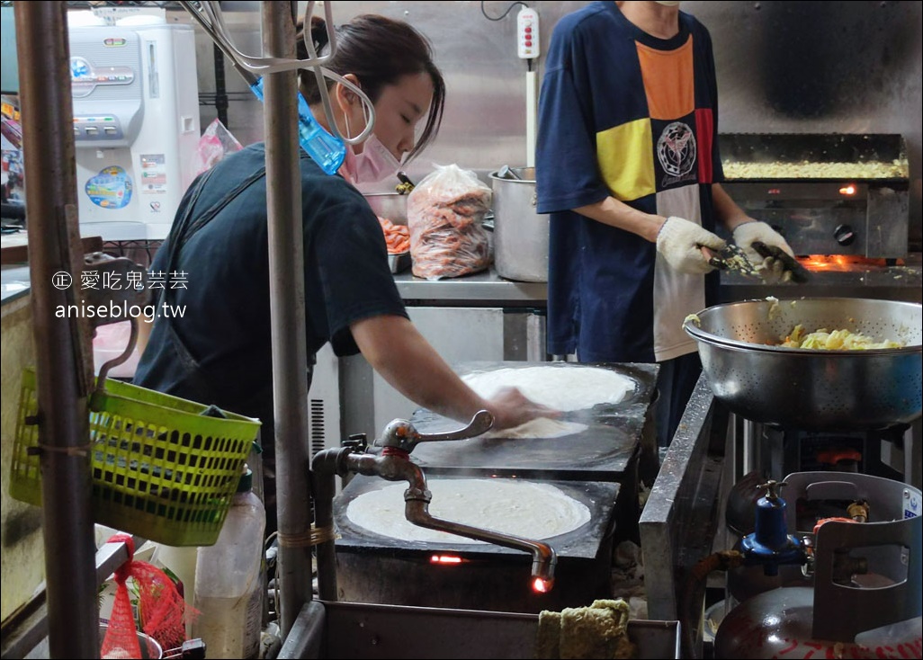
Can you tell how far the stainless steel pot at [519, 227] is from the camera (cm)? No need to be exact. The stainless steel pot at [519, 227] sits 363 cm from the camera.
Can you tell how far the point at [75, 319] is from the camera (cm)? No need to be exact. The point at [75, 319] sits 149 cm from the camera.
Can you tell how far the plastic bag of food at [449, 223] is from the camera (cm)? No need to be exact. The plastic bag of food at [449, 223] sits 378 cm from the camera.
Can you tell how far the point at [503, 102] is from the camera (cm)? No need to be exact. The point at [503, 102] sits 443 cm from the camera.
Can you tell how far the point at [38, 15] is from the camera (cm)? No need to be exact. The point at [38, 15] sits 145 cm from the camera.
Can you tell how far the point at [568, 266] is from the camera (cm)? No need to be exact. The point at [568, 266] sits 332 cm from the camera.
